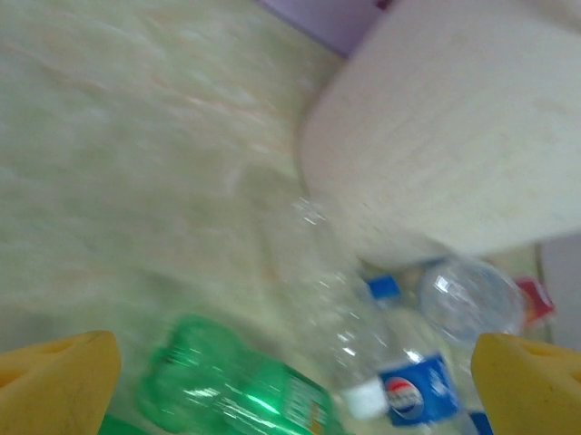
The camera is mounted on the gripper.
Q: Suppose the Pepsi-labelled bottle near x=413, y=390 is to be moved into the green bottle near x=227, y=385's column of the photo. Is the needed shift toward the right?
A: No
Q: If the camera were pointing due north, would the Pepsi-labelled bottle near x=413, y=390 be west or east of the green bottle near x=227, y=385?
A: East
